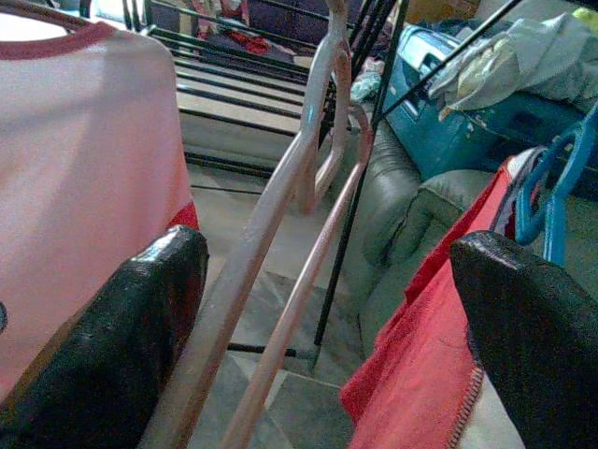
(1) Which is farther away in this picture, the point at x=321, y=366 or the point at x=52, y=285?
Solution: The point at x=321, y=366, it's more distant.
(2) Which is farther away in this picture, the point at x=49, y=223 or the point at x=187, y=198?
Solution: The point at x=187, y=198, it's more distant.
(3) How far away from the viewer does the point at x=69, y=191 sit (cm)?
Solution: Looks like 25 centimetres.
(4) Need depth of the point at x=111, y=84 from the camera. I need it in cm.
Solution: Estimated at 26 centimetres.
